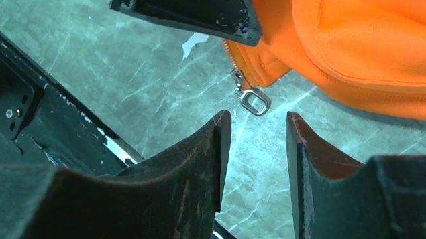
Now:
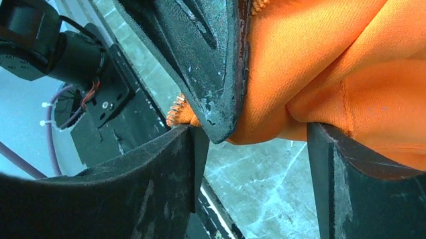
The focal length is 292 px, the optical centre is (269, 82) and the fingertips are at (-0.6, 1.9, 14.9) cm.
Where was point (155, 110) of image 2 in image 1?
[76, 105]
